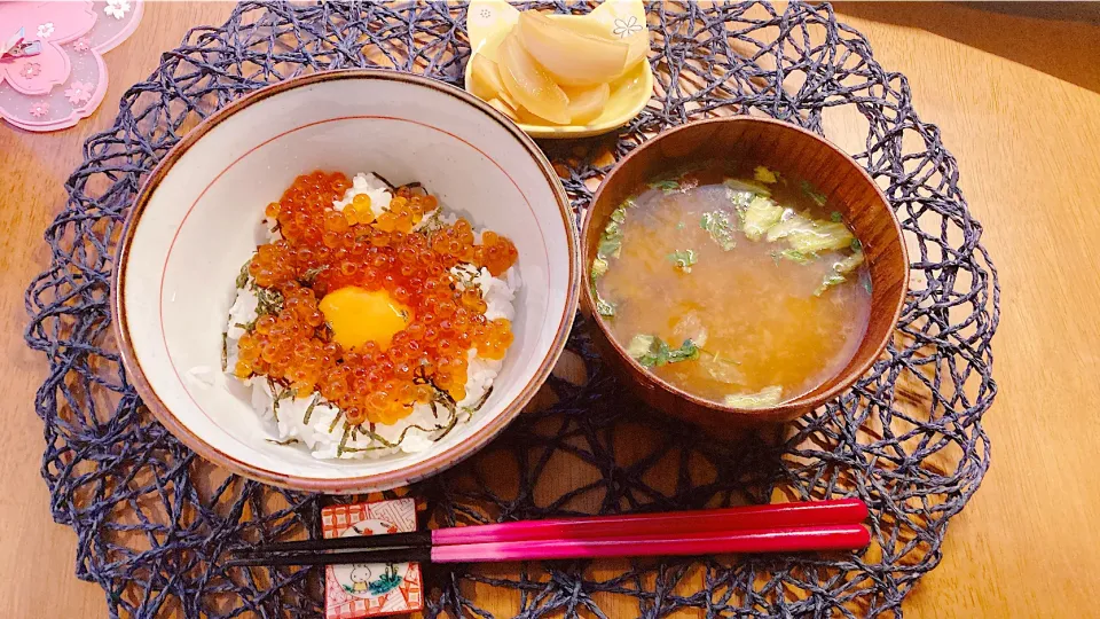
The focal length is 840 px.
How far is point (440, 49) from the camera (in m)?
0.36
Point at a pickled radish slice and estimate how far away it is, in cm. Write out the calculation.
Position in the image: (571, 52)
Endpoints: (516, 29), (621, 72)
Span in pixels = sqrt((621 - 516)^2 + (72 - 29)^2) = 113 px
Real span: about 4.4 cm
Depth = focal length * real span / span in pixels = 840 * 4.4 / 113 = 32.7 cm
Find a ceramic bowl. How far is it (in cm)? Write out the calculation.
Position in the image: (226, 232)
Endpoints: (119, 335), (552, 170)
Span in pixels = sqrt((552 - 119)^2 + (335 - 170)^2) = 463 px
Real span: about 15.3 cm
Depth = focal length * real span / span in pixels = 840 * 15.3 / 463 = 27.8 cm
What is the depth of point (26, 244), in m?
0.32
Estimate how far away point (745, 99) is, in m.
0.34
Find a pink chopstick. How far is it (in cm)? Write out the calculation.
Position in the image: (596, 535)
Endpoints: (229, 563), (862, 526)
Span in pixels = sqrt((862 - 229)^2 + (563 - 526)^2) = 634 px
Real span: about 20.7 cm
Depth = focal length * real span / span in pixels = 840 * 20.7 / 634 = 27.4 cm
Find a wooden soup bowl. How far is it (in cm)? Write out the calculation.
Position in the image: (794, 165)
Endpoints: (595, 335), (877, 186)
Span in pixels = sqrt((877 - 595)^2 + (335 - 186)^2) = 319 px
Real span: about 11.2 cm
Depth = focal length * real span / span in pixels = 840 * 11.2 / 319 = 29.5 cm
